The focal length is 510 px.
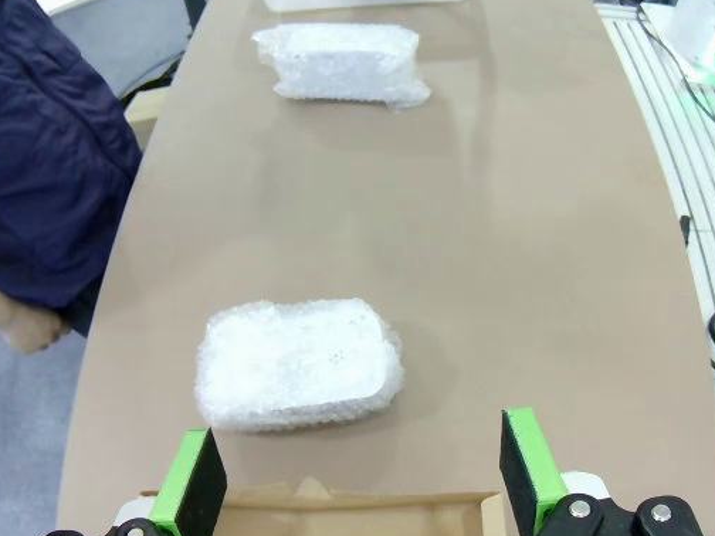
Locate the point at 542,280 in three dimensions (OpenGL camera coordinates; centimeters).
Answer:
(16.7, -1.0, -44.5)

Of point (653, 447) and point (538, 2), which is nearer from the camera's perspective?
point (653, 447)

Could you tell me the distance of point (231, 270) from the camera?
48.9 cm

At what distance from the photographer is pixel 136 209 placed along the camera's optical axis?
545 millimetres

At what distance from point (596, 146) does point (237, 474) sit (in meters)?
0.483

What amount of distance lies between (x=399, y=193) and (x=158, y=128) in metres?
0.327

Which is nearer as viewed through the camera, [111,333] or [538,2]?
[111,333]

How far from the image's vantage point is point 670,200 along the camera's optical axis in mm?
469

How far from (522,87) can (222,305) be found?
416mm

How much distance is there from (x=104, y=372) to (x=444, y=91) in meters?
0.477

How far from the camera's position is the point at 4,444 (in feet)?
4.706

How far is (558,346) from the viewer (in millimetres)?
414

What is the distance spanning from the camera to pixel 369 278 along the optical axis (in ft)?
1.531

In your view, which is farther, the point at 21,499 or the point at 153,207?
the point at 21,499

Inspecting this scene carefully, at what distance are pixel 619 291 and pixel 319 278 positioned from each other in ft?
0.909

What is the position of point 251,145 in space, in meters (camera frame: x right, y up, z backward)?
(-0.119, 0.139, -0.565)

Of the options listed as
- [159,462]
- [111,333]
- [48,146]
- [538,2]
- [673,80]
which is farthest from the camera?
[673,80]

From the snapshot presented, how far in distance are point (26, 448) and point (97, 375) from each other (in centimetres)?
139.7

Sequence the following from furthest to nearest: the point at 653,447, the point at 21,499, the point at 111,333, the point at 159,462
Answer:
the point at 21,499, the point at 111,333, the point at 159,462, the point at 653,447

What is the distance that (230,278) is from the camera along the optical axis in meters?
0.485

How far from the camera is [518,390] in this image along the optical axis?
400mm

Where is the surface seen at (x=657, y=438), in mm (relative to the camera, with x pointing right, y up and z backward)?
(251, -140, -363)

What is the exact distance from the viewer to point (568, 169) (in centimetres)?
49.9
